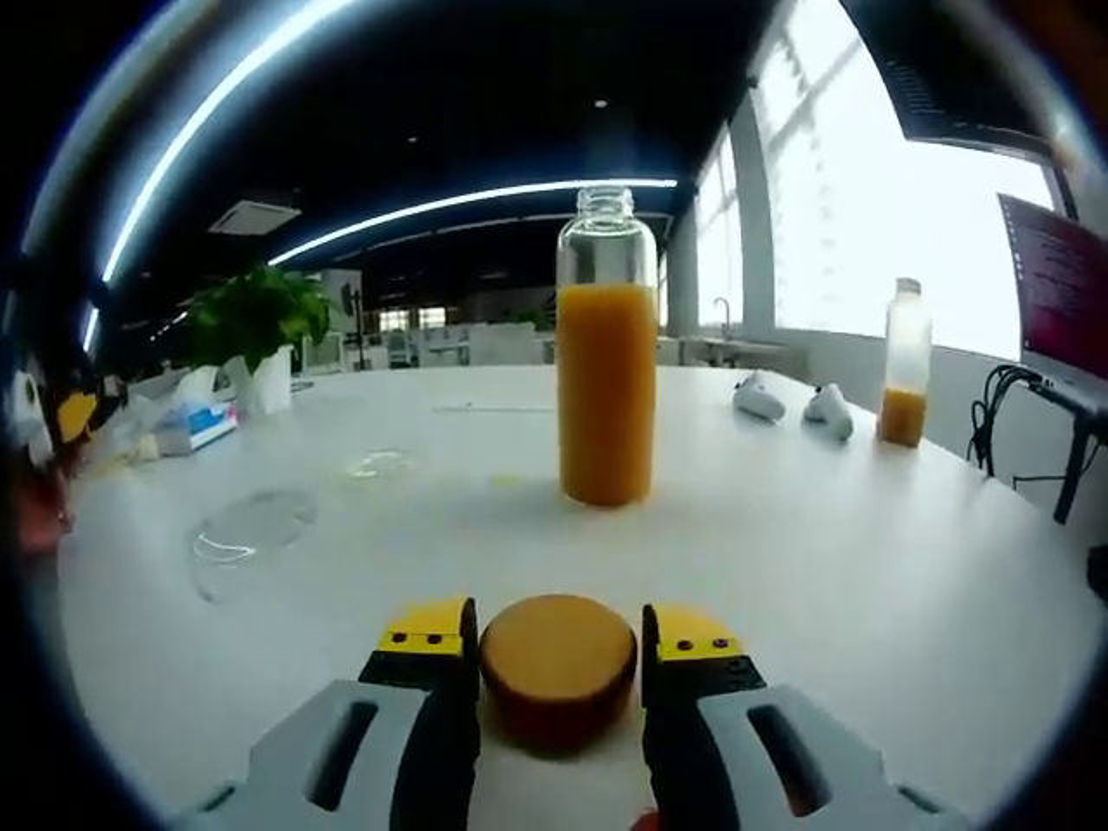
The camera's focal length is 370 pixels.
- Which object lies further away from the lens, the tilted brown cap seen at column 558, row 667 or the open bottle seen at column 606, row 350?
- The open bottle.
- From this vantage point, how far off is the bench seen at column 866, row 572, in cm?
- Approximately 14.7 cm.
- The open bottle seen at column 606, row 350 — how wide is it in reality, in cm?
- Approximately 6.4 cm.
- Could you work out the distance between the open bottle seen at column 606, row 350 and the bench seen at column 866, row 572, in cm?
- Approximately 20.8 cm.
